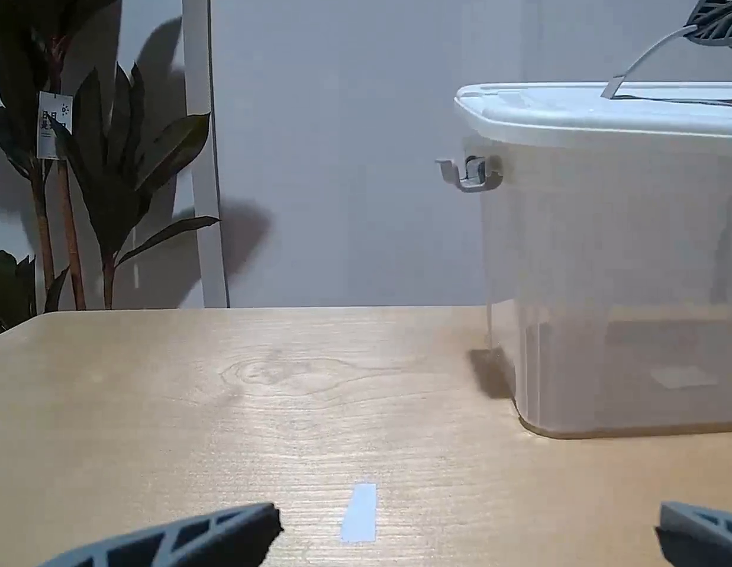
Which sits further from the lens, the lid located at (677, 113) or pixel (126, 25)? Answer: pixel (126, 25)
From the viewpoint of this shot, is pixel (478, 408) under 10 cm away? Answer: No.
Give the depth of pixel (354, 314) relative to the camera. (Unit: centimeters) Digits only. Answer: 56.1
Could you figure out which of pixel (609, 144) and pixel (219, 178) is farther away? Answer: pixel (219, 178)
